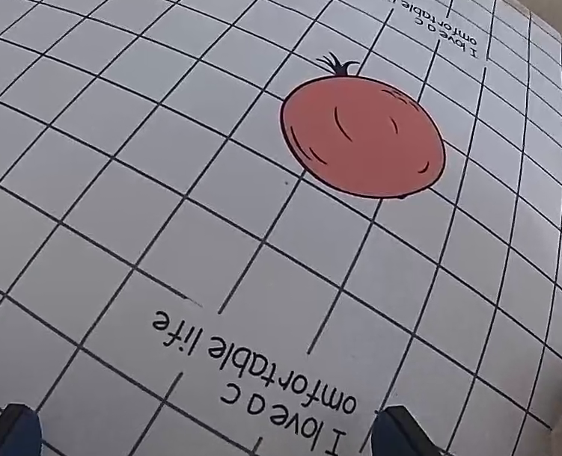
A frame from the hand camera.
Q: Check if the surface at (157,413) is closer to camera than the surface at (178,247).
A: yes
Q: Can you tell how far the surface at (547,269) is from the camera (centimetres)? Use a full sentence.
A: The surface at (547,269) sits 17.7 centimeters from the camera.
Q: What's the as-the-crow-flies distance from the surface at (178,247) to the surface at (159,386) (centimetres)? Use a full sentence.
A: The 3D distance between the surface at (178,247) and the surface at (159,386) comes to 4.3 centimeters.
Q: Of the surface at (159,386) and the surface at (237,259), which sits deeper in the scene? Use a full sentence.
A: Comparing how far the surface at (159,386) and the surface at (237,259) are from the camera, the farther is the surface at (237,259).
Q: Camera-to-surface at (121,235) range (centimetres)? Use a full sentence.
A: From the lens, the surface at (121,235) is about 13.8 centimeters away.
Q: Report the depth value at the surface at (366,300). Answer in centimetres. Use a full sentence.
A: In this image, the depth of the surface at (366,300) is roughly 14.8 centimeters.
